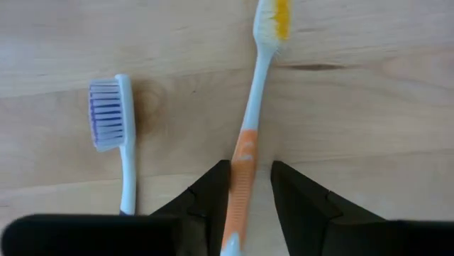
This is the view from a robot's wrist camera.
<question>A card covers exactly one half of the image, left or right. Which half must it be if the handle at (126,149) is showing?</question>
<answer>Right</answer>
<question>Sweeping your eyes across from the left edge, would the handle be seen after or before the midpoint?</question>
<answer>Before</answer>
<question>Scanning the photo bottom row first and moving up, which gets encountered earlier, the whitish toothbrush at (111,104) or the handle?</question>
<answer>The handle</answer>
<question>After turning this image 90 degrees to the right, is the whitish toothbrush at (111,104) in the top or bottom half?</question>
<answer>Top</answer>
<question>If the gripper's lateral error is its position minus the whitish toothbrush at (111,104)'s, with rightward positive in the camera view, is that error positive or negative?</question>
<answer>Positive</answer>
